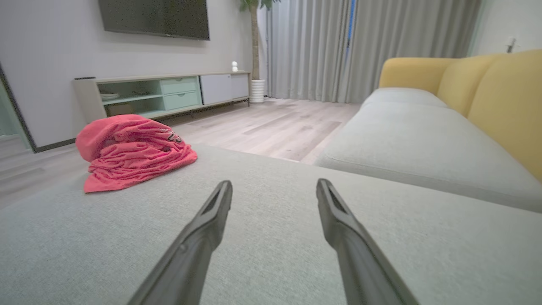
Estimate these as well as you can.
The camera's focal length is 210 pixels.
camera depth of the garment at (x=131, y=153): 0.39m
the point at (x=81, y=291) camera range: 0.21m
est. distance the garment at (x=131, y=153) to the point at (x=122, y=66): 2.18m
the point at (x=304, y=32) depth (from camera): 3.39m
